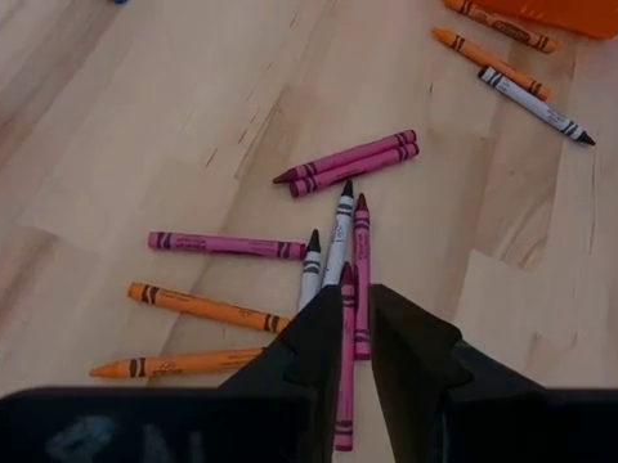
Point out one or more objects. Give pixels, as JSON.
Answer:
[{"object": "magenta crayon", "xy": [346, 373]}]

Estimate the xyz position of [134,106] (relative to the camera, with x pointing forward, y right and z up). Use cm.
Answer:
(24.1, -9.9, 7.1)

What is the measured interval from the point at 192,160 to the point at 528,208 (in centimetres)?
20.5

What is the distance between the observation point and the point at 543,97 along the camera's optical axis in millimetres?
278

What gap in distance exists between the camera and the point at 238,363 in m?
0.20

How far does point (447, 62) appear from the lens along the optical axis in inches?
11.13

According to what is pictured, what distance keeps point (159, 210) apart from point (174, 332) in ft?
0.21

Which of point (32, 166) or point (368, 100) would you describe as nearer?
point (32, 166)

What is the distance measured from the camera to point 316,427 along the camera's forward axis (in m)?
0.05

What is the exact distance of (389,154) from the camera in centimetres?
24.5

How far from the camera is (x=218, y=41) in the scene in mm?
262

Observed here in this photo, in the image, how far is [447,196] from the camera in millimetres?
251

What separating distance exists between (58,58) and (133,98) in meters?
0.05

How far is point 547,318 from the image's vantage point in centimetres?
23.5

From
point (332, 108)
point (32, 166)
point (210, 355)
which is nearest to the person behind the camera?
point (210, 355)

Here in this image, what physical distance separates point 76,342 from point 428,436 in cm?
18.6

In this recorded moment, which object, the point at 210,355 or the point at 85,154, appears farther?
the point at 85,154

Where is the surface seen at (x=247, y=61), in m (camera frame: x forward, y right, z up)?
(0.261, -0.038, 0.106)
